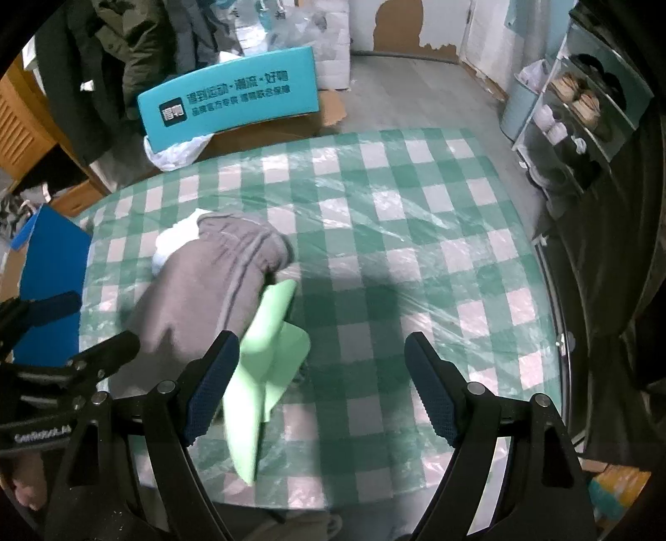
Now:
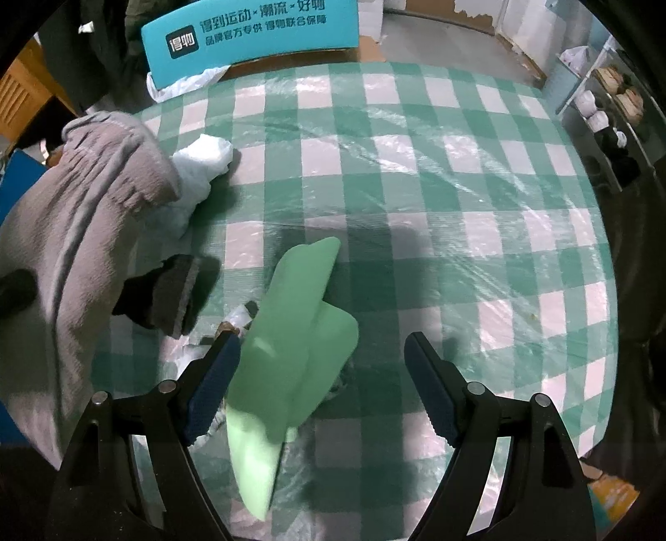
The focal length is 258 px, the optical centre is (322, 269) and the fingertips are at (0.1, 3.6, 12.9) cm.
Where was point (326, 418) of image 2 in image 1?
[293, 403]
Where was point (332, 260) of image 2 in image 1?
[291, 295]
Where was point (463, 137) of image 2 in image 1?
[388, 191]
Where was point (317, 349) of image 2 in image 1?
[279, 353]
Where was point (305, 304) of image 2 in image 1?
[270, 322]
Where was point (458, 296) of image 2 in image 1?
[384, 313]
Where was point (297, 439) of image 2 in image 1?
[271, 419]
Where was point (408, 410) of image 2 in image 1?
[350, 397]
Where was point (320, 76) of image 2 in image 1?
[280, 155]
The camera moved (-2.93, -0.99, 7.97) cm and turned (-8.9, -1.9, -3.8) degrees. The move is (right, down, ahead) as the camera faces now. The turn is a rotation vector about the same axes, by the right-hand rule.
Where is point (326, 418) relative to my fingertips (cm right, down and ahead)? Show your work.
In image 1: (293, 403)
Lens distortion: large, but it has little effect on this depth
Corrected for the turn = (293, 403) rotated by (8.9, 1.9, 3.8) degrees = (296, 353)
Parallax in y = 353 - 418 = -65 px
Pixels from centre = 353 - 269 = 84 px
Depth = (focal length * move down - pixels from centre * move ahead) / parallax = (258 * (-0.99) - 84 * 7.97) / (-65) = (-255.42 - 669.48) / (-65) = -924.9 / (-65) = 14.2 cm
Right of the camera ≈ 0.3 cm
Down from the camera ≈ 9.4 cm
From the fingertips = (right, down, depth) - fingertips = (0.3, 9.4, 14.2) - (0.1, 3.6, 12.9) = (0.2, 5.8, 1.3) cm
If I closed now, would that point be between the fingertips? no
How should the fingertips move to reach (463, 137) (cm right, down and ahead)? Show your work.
In image 1: (388, 191)
Lens distortion: too large to triangulate
Depth ≈ 17.5 cm
Right of the camera ≈ 12.0 cm
Down from the camera ≈ -11.3 cm
From the fingertips = (right, down, depth) - fingertips = (12.0, -11.3, 17.5) - (0.1, 3.6, 12.9) = (11.9, -14.9, 4.6) cm
If I closed now, would that point be between the fingertips? no
